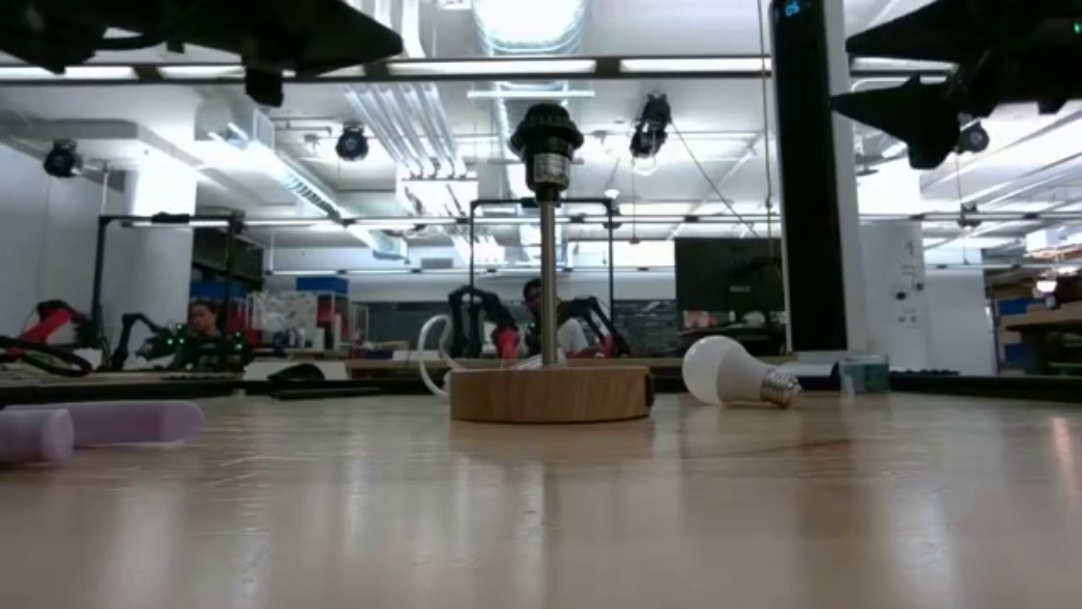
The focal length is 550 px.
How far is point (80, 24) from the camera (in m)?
0.347
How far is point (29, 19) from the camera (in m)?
0.290
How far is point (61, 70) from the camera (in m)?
0.362
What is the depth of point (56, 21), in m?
0.337
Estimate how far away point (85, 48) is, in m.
0.363
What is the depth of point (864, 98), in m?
0.447
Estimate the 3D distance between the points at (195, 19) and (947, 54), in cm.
47.6
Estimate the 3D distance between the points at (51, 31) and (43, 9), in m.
0.041
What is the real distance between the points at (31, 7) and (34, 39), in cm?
2.4
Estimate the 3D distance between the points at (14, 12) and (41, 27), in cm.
1.5
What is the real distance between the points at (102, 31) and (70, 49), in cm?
2.7
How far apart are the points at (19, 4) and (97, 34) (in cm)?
8.8
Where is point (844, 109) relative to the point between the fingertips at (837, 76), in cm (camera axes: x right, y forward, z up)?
1.7, 2.2, -1.7
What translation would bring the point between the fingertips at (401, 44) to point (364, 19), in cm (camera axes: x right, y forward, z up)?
-1.9, -2.6, 0.5
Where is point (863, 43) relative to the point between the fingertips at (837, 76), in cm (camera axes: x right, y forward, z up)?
-0.2, -3.6, 0.9
